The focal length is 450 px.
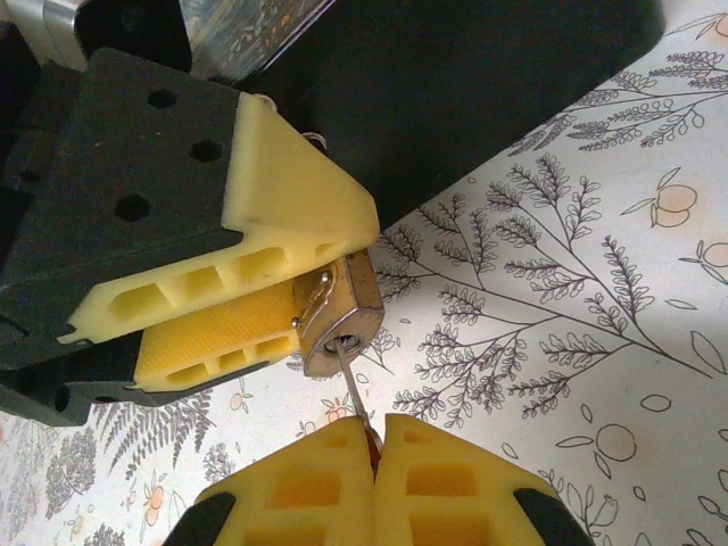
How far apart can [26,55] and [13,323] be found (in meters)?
0.06

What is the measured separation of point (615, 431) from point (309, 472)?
84 mm

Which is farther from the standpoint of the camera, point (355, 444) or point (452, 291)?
point (452, 291)

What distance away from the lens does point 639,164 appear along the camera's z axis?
13.5cm

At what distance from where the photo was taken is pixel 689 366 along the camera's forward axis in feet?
0.35

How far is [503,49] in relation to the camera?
0.13 meters

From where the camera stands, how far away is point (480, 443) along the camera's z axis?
0.13 meters

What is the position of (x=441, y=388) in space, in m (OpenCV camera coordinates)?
(0.025, 0.038, 0.147)

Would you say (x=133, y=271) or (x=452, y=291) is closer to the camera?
(x=133, y=271)

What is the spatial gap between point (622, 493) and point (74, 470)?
1.043ft

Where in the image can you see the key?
(350, 388)

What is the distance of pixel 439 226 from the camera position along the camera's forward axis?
0.17 m

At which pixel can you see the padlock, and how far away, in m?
[354, 308], 0.094 m

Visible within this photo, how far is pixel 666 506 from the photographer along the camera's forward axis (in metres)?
0.10

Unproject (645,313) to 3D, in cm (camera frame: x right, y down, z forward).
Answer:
(7.5, 1.1, 11.8)

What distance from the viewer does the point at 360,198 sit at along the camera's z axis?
0.339 ft

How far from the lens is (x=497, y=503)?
6.0 cm

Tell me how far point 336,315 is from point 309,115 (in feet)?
0.23

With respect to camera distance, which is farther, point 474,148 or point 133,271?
point 474,148
